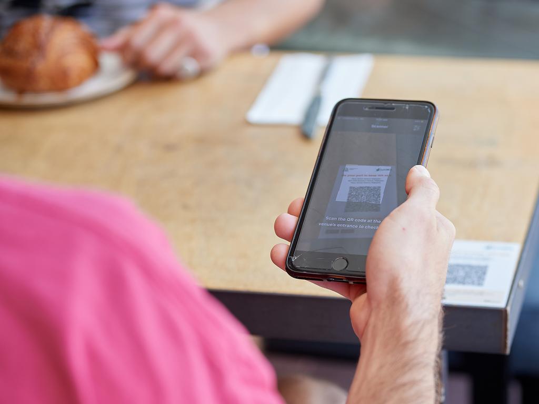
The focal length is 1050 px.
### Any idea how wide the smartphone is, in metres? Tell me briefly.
The breadth of the smartphone is about 0.078 metres.

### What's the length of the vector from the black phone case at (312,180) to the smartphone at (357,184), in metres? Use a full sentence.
The distance of the black phone case at (312,180) from the smartphone at (357,184) is about 0.041 metres.

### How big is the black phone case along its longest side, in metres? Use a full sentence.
The maximum extent of the black phone case is roughly 0.175 metres.

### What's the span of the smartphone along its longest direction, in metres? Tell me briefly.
The longest side of the smartphone is approximately 0.171 metres.

